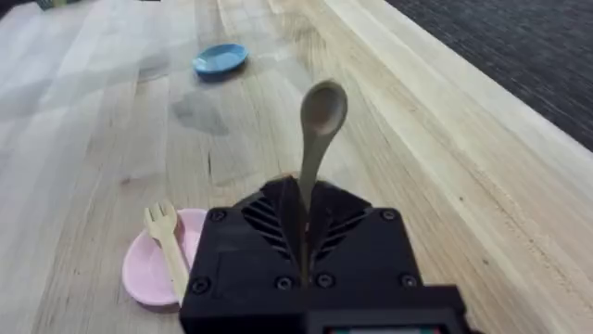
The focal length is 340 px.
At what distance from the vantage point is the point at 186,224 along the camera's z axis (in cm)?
28.1

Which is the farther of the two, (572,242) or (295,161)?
(295,161)

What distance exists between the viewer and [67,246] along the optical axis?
29.0cm

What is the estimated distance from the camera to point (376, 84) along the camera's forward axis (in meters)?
0.396

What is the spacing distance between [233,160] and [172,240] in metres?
0.105

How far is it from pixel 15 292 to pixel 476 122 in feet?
1.386

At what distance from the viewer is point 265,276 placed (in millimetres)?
116

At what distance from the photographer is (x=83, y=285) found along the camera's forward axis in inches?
10.23

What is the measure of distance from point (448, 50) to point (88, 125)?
0.460 metres

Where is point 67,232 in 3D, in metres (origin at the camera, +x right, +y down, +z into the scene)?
(-0.208, 0.063, 0.301)

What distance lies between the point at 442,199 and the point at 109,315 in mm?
263

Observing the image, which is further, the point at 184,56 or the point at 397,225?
the point at 184,56

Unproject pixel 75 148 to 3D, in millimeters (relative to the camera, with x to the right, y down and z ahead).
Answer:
(-259, -15, 390)

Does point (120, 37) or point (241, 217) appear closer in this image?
point (241, 217)

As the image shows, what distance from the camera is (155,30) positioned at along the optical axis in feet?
2.031

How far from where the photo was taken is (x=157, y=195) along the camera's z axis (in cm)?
31.8

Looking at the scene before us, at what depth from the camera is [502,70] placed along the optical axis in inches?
75.67

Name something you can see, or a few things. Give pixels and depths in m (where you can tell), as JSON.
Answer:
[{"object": "pink plate", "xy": [152, 277], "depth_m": 0.249}, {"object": "fork", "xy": [167, 243], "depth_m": 0.258}, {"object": "spoon", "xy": [315, 139]}]
